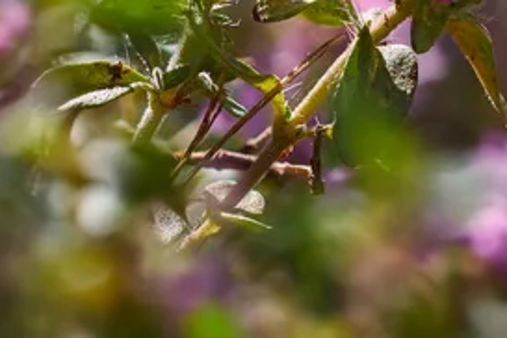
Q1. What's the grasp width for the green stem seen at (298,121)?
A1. 0.1 centimeters

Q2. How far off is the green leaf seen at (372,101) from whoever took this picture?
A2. 14.0 centimeters

